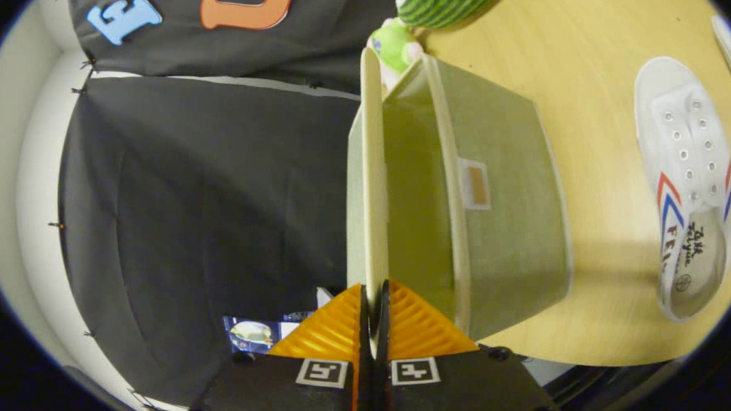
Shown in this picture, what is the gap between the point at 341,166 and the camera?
42.45 inches

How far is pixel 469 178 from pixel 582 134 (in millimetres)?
178

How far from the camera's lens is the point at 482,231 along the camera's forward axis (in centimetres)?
17.9

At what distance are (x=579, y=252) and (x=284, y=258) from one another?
1.024 m

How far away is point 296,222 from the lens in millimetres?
1056

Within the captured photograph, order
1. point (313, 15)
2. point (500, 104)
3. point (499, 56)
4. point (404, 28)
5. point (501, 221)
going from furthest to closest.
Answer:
point (313, 15)
point (404, 28)
point (499, 56)
point (500, 104)
point (501, 221)

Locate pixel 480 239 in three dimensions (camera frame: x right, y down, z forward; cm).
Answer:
(8.0, 2.9, 17.7)

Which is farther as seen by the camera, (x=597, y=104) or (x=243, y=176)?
(x=243, y=176)

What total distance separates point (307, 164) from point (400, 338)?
995mm

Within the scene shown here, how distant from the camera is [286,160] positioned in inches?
39.22

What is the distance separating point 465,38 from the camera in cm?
39.4

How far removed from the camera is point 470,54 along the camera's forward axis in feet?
1.274

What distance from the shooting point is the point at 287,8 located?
0.537 m

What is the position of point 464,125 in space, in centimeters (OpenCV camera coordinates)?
(7.9, -7.2, 19.7)

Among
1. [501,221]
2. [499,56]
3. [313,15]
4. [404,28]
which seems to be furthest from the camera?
[313,15]

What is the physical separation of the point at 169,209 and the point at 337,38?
921 millimetres

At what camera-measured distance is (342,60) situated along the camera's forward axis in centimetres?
78.4

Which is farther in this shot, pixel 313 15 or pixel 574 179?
pixel 313 15

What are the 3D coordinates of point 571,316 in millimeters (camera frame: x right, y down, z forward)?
(224, 153, 206)

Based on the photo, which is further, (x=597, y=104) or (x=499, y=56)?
(x=499, y=56)

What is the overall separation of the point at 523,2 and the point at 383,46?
0.322 metres

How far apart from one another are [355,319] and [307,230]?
3.267 feet

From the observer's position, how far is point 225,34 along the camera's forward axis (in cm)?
60.8
